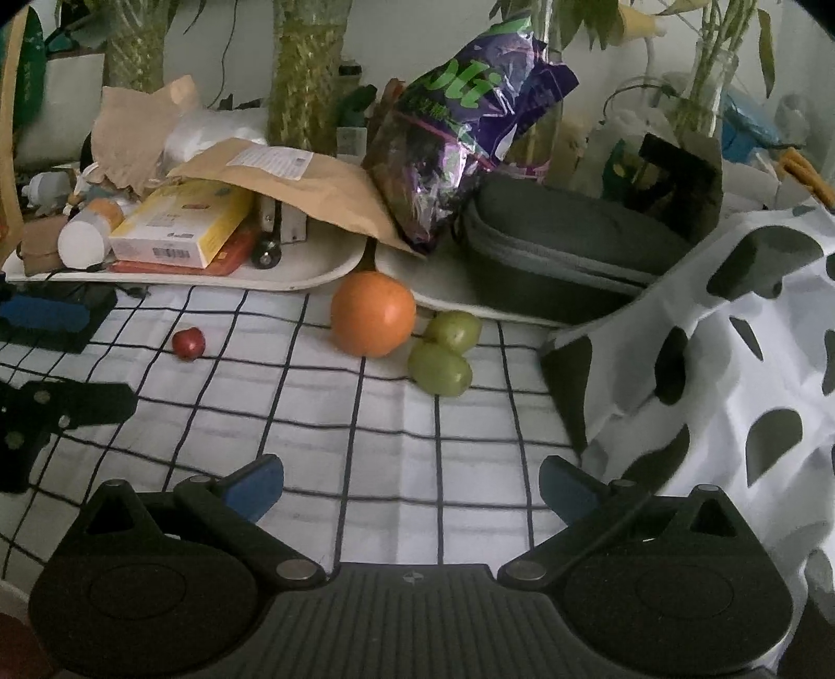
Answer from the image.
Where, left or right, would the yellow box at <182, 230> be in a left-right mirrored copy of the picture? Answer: right
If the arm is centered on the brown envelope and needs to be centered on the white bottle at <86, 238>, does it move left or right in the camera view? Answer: left
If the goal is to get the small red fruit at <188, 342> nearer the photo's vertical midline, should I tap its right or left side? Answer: left
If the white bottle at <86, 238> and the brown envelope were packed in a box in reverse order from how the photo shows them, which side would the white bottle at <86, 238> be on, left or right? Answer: right
